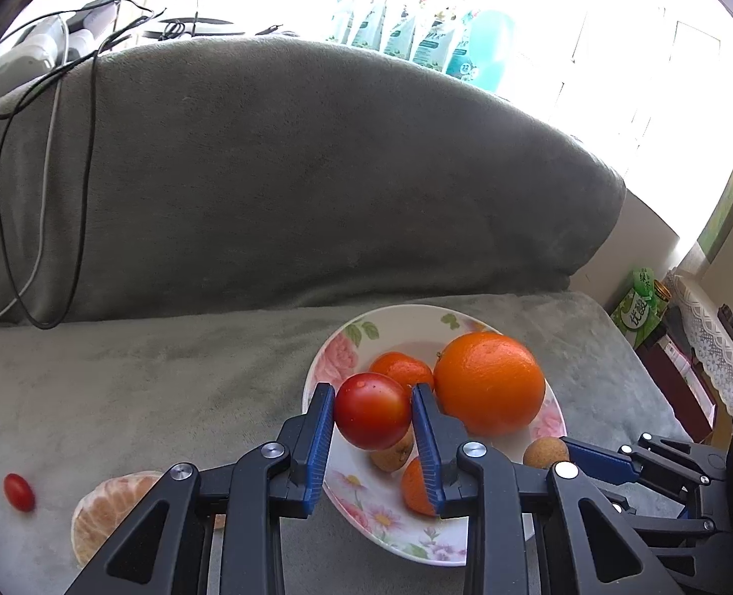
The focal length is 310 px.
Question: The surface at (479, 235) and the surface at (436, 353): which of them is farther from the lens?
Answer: Looks like the surface at (479, 235).

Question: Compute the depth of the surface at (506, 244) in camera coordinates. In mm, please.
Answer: Roughly 309 mm from the viewpoint.

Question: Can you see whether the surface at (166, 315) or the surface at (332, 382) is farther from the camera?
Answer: The surface at (166, 315) is the more distant one.

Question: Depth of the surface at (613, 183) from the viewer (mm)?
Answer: About 287 mm from the camera.

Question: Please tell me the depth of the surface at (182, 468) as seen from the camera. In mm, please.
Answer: The depth is 65 mm.

